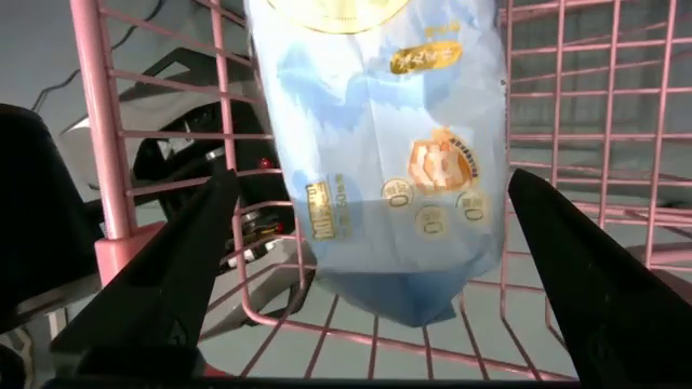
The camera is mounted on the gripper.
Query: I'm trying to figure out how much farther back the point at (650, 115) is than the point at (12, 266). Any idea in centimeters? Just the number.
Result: 35.5
